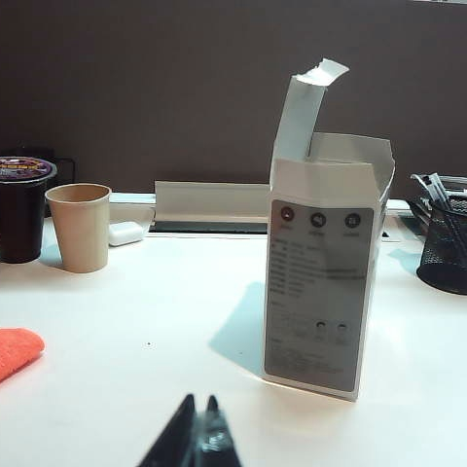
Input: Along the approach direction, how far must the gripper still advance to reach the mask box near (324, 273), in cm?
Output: 20.1 cm from the fingertips.
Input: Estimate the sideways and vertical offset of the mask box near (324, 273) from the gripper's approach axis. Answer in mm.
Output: It's 66 mm to the right and 99 mm down in the gripper's frame.
